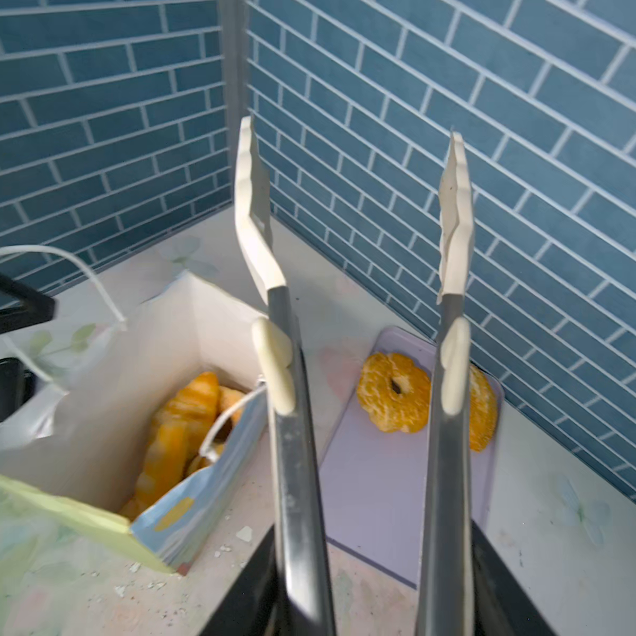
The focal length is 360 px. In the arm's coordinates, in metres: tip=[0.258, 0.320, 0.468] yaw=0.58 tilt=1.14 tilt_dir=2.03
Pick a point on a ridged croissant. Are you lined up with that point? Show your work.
Ridged croissant: pixel (191, 396)
Going straight down, the gripper lands at: (273, 609)
Error right in the image ≈ -0.133 m
Error up in the image ≈ 0.193 m
Image right, in the arm's axes = (cos(yaw), sin(yaw)) = (cos(0.58), sin(0.58)) = (0.836, 0.548)
Image up, in the arm's axes = (-sin(yaw), cos(yaw)) = (-0.548, 0.836)
Move = error right × image right + error up × image up = -0.133 × (0.836, 0.548) + 0.193 × (-0.548, 0.836) = (-0.217, 0.088) m
New position = tip + move = (0.258, 0.320) + (-0.217, 0.088) = (0.041, 0.408) m
Distance to move = √((-0.217)² + 0.088²) = 0.234 m
Lined up (within 0.02 m)? 0.234 ≥ 0.02, so no
